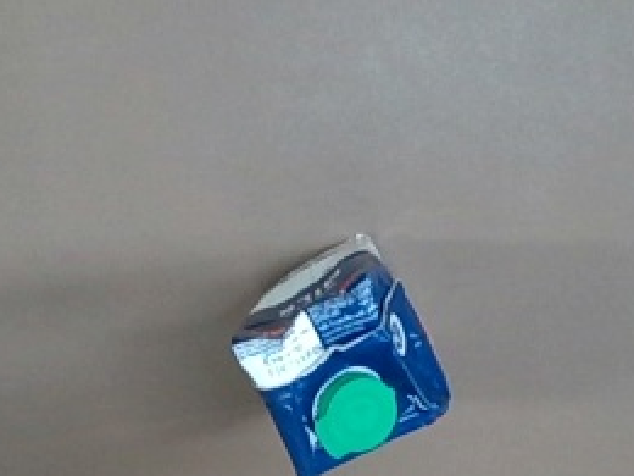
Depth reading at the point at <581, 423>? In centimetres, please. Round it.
Approximately 57 centimetres.
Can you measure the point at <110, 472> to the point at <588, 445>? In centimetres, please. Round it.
Approximately 30 centimetres.
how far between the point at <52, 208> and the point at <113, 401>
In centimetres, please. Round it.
Approximately 12 centimetres.
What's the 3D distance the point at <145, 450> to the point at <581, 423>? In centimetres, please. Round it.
Approximately 27 centimetres.
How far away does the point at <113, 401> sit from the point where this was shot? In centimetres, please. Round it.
Approximately 56 centimetres.
